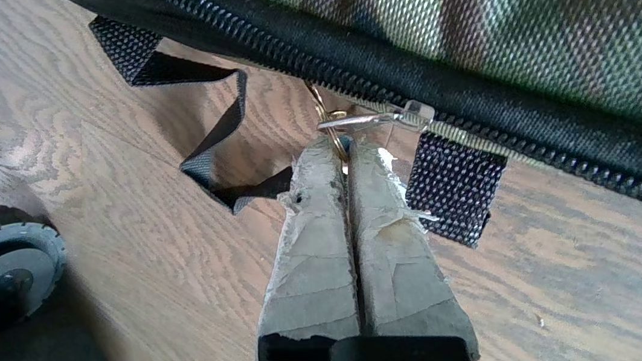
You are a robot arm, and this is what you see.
Q: In three-dimensional space, how far apart are the surface at (563,252) and the surface at (212,326)?
A: 312 mm.
Q: In three-dimensional space, how far apart are the surface at (69,334) and the surface at (55,227)?
A: 128 mm.
Q: In three-dimensional space, how far apart are the surface at (459,223) and the surface at (617,292)?
A: 158 mm.
Q: Range to the surface at (563,252)?
A: 222 mm.
Q: i need the depth for the surface at (212,326)
A: 385 mm.
Q: At what distance from the camera does the surface at (55,227) appear?
A: 458 mm.
Q: Estimate how far from the lens the surface at (44,256) is.
A: 443 mm.
